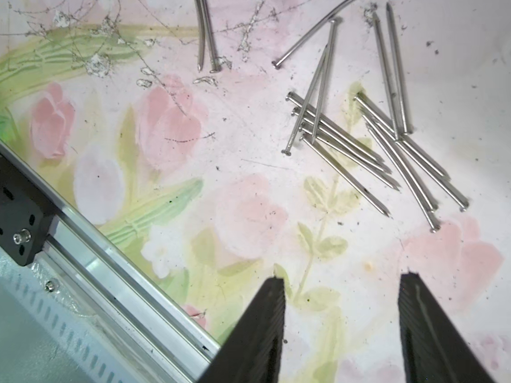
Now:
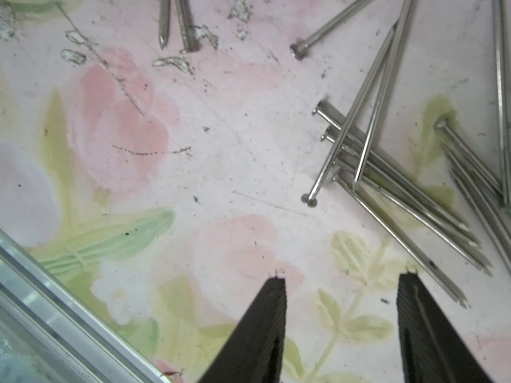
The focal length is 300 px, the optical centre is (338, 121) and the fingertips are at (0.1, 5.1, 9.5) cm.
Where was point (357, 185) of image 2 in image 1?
[315, 142]
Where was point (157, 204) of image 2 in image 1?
[192, 176]
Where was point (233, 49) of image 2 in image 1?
[240, 68]
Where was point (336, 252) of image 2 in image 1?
[307, 192]
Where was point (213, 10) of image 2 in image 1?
[229, 46]
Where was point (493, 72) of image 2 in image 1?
[381, 65]
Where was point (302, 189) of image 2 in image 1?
[282, 149]
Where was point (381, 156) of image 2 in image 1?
[326, 122]
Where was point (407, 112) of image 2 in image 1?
[339, 93]
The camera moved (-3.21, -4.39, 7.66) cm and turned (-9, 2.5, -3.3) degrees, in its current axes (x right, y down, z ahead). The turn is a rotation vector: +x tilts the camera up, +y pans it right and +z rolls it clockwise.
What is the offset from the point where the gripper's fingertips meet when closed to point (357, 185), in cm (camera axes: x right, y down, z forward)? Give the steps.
Match in image 1: (315, 142)
Lens distortion: small
With the camera's turn undone = (315, 142) rotated by (9, -2.5, 3.3) degrees = (302, 93)
Parallax in y = 93 − 185 = -92 px
Pixels from centre = 93 − 121 = -28 px
Depth = (focal length × move down − pixels from centre × move ahead) / parallax = (300 × (-4.39) − (-28) × 7.66) / (-92) = (-1317 − (-214.48)) / (-92) = -1102.52 / (-92) = 12.0 cm
Right of the camera ≈ 0.8 cm
Down from the camera ≈ 2.4 cm
From the fingertips = (right, down, depth) − fingertips = (0.8, 2.4, 12.0) − (0.1, 5.1, 9.5) = (0.7, -2.7, 2.5) cm
Between the fingers? no
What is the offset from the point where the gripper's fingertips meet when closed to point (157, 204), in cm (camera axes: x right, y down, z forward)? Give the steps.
Match in image 1: (192, 176)
Lens distortion: small
With the camera's turn undone = (192, 176) rotated by (9, -2.5, 3.3) degrees = (176, 120)
Parallax in y = 120 − 204 = -84 px
Pixels from centre = 120 − 121 = -1 px
Depth = (focal length × move down − pixels from centre × move ahead) / parallax = (300 × (-4.39) − (-1) × 7.66) / (-84) = (-1317 − (-7.66)) / (-84) = -1309.34 / (-84) = 15.6 cm
Right of the camera ≈ -9.4 cm
Down from the camera ≈ 4.1 cm
From the fingertips = (right, down, depth) − fingertips = (-9.4, 4.1, 15.6) − (0.1, 5.1, 9.5) = (-9.5, -1.0, 6.1) cm
Between the fingers? no
